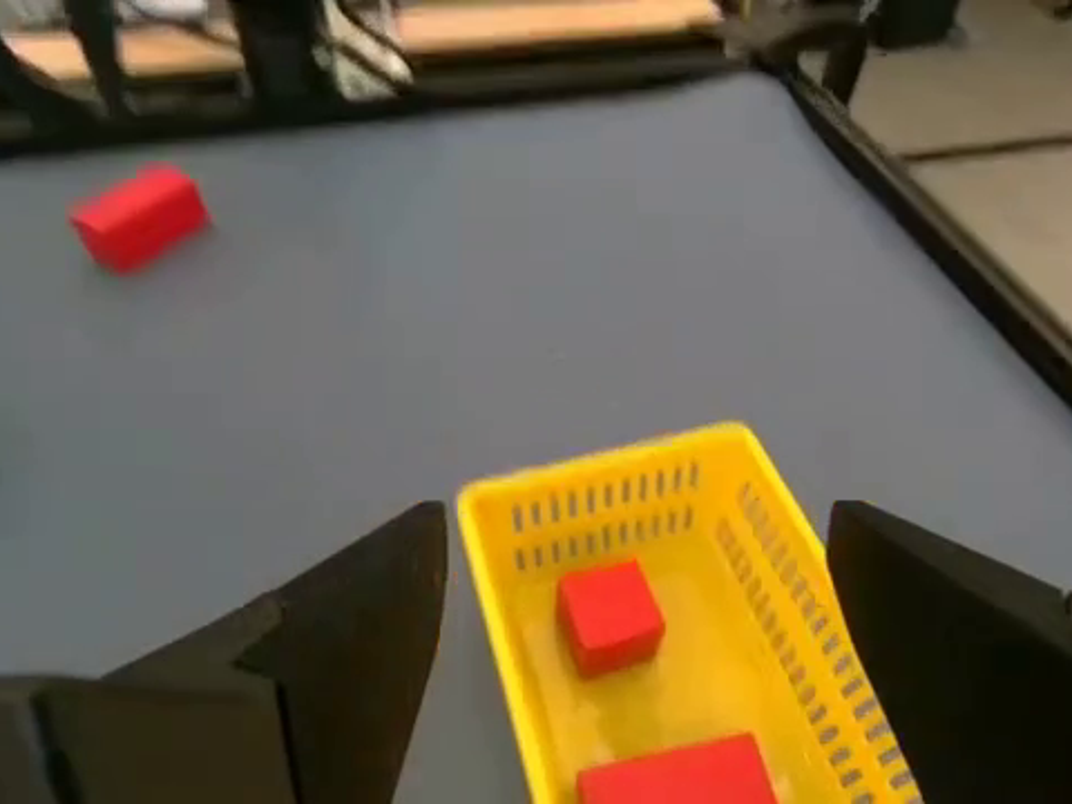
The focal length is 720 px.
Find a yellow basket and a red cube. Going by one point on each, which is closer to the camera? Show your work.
Yellow basket: at (677, 503), depth ≈ 27.9 cm
Red cube: at (606, 610), depth ≈ 25.3 cm
Comparison: 25.3 < 27.9
Closer: red cube
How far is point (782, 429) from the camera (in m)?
0.337
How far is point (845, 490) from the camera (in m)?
0.317
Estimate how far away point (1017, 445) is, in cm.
33.7
